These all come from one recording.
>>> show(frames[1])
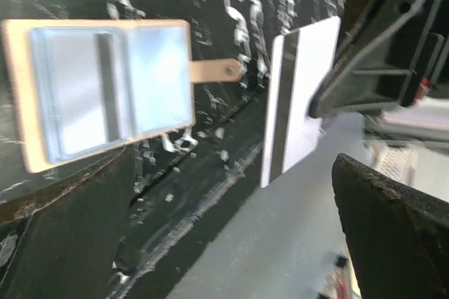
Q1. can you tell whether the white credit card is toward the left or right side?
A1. Right

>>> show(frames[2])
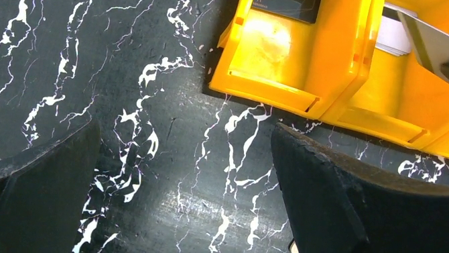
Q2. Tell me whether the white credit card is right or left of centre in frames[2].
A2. Right

